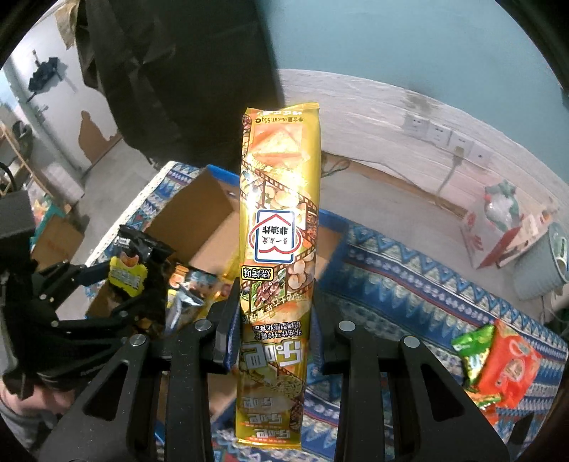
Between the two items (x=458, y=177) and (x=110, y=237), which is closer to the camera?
(x=110, y=237)

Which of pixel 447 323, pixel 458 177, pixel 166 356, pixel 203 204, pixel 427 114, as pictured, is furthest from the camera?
pixel 458 177

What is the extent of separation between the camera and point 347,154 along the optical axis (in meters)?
0.863

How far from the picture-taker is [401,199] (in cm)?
76.1

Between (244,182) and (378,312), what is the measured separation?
0.788 feet

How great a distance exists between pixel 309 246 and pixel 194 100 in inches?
24.54

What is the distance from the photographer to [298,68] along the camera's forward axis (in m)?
0.650

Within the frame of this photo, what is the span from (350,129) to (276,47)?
43.6cm

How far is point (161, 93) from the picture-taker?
1.421 feet

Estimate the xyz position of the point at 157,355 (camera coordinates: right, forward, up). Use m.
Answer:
(-0.043, 0.062, -0.045)

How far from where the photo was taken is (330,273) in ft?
0.771

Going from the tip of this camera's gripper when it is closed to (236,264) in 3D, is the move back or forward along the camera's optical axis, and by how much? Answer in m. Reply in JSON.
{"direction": "forward", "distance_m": 0.158}

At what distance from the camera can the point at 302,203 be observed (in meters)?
0.097

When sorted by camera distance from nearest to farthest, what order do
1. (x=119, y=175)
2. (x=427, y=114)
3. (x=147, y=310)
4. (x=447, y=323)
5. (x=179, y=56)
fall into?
1. (x=147, y=310)
2. (x=447, y=323)
3. (x=179, y=56)
4. (x=427, y=114)
5. (x=119, y=175)

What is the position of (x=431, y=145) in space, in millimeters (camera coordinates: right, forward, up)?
(536, 574, 291)

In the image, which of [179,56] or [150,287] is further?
[179,56]

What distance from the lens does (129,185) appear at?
4.020 ft

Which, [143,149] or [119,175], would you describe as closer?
[143,149]

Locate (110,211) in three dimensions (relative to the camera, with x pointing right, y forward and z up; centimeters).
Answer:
(-108.9, 114.4, 12.3)

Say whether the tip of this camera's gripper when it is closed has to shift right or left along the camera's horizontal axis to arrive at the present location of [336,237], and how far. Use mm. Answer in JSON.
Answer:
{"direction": "right", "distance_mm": 68}

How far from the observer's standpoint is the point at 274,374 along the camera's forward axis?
8.8 centimetres

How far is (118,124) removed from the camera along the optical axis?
55.8cm

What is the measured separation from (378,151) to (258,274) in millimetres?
838

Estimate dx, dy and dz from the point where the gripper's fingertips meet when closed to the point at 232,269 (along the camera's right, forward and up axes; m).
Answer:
(-0.058, 0.153, -0.016)

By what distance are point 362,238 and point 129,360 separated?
1.013 ft

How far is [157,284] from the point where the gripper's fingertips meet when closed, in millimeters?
117

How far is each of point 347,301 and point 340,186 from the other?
2.205 ft
